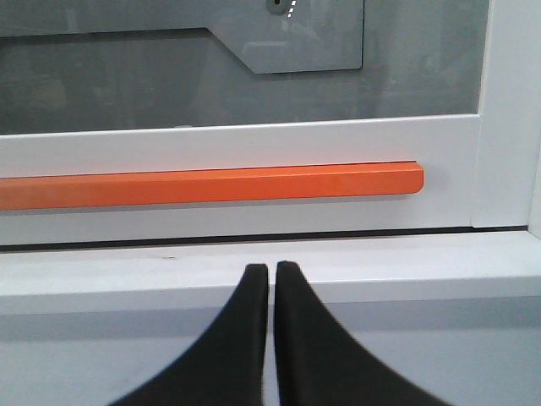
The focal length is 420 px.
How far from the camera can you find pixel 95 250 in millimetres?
378

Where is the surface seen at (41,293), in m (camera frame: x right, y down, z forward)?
(-0.182, 0.081, 0.331)

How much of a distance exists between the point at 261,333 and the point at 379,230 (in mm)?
327

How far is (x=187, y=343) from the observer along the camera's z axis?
1.158 ft

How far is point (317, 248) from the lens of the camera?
0.369 metres

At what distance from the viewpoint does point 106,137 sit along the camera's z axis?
1.157ft

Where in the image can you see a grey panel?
(296, 38)

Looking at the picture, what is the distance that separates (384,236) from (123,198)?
0.765ft

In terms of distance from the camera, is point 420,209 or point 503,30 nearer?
point 503,30

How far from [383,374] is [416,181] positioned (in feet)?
0.995

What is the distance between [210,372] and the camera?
66 mm

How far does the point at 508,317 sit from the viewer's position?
0.347 metres

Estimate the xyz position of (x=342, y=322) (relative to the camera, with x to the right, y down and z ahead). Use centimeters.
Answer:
(5.8, 10.9, 34.7)

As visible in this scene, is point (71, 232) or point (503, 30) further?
point (71, 232)

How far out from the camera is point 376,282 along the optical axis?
0.333 meters

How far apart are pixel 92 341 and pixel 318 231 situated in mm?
215

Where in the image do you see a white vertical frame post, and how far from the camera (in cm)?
[510,110], 34.5 cm

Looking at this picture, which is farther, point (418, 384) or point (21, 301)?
point (418, 384)

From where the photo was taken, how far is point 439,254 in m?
0.358
